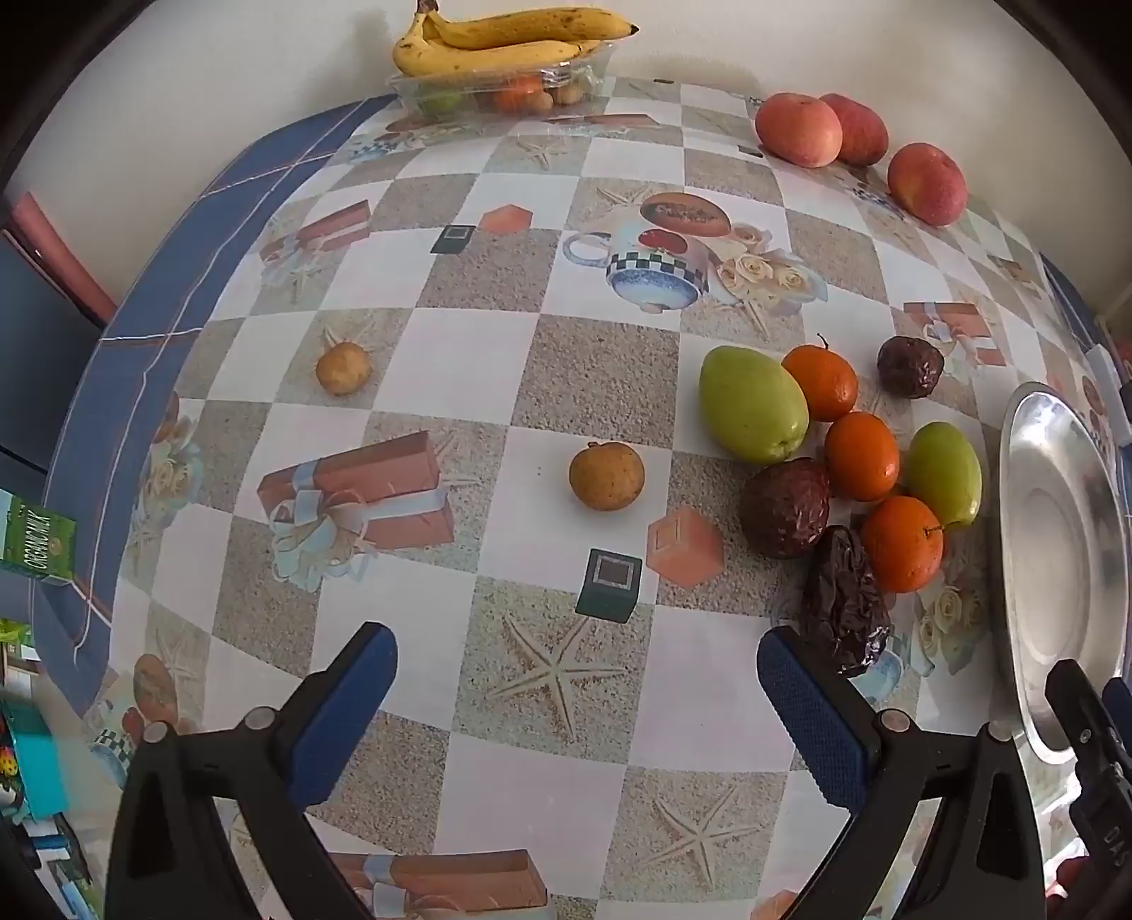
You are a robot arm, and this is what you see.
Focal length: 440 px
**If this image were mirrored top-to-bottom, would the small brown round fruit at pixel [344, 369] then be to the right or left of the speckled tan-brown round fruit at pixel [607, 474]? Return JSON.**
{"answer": "left"}

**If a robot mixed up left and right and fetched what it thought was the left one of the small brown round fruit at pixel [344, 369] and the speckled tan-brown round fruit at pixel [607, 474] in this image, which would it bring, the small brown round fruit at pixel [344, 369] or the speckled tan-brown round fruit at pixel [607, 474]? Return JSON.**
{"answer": "the speckled tan-brown round fruit"}

